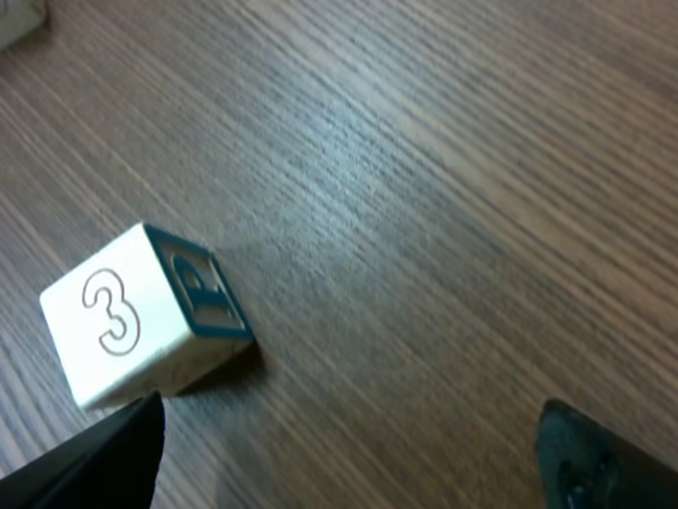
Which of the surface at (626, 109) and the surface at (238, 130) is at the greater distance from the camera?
surface at (238, 130)

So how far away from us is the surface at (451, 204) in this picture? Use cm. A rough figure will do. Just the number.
11

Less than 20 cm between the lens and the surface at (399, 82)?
Yes.

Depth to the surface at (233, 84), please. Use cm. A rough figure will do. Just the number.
14

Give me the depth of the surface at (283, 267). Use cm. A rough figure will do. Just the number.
12

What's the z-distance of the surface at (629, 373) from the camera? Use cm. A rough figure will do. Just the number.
10

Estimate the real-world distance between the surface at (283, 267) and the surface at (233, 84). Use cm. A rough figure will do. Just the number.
6

